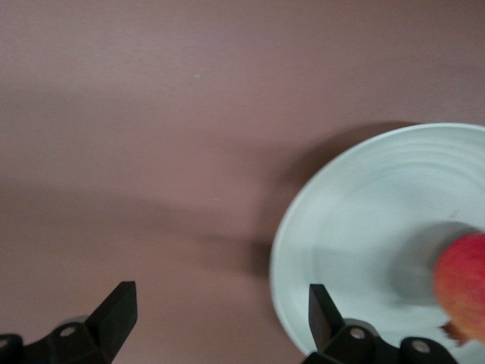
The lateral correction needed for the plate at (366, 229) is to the right.
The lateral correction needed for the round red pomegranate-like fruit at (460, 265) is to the right.
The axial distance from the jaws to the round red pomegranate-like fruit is 51 millimeters.
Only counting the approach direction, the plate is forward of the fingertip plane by 74 millimeters.
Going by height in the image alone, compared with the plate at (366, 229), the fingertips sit lower.
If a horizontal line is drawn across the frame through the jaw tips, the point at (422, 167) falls above it.
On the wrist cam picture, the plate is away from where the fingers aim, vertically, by 14 millimeters up.
